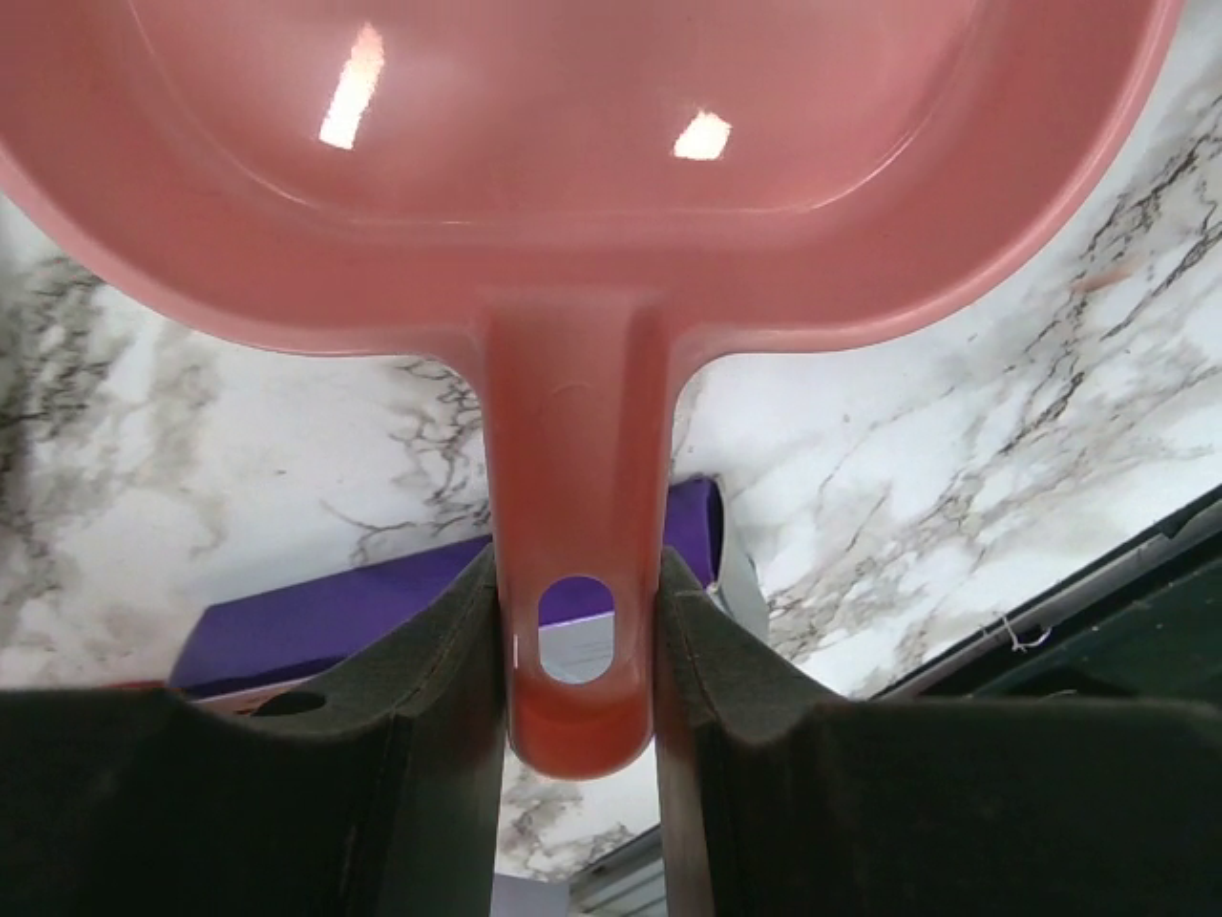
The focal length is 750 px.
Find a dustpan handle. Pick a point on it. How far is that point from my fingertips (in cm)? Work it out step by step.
Where the fingertips would meet: at (584, 562), depth ≈ 14.9 cm
Dustpan handle: at (579, 409), depth ≈ 10.3 cm
Forward = object depth - fingertip depth = 10.3 - 14.9 = -4.6 cm
Right of the fingertips ≈ 0.1 cm
Down from the fingertips ≈ -2.7 cm
Straight-line distance = √(forward² + right² + down²) = √((-4.6)² + 0.1² + (-2.7)²) = 5.3 cm
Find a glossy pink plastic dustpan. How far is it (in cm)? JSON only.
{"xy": [575, 201], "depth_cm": 11.7}
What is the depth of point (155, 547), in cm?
24.0
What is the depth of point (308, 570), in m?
0.25
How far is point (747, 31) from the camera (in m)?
0.11
